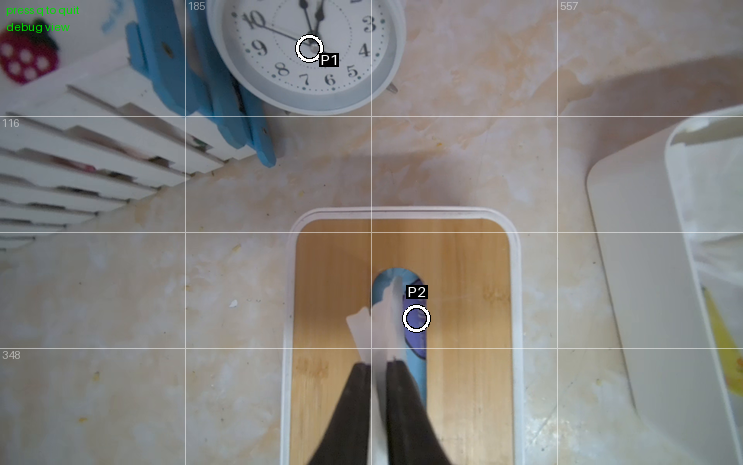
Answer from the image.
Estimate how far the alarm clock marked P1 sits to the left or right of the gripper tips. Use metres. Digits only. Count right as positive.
-0.039

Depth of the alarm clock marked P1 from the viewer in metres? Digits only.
0.153

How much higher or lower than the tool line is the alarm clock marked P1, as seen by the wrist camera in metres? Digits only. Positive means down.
-0.108

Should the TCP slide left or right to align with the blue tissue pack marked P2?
right

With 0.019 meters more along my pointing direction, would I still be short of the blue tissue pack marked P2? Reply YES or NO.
YES

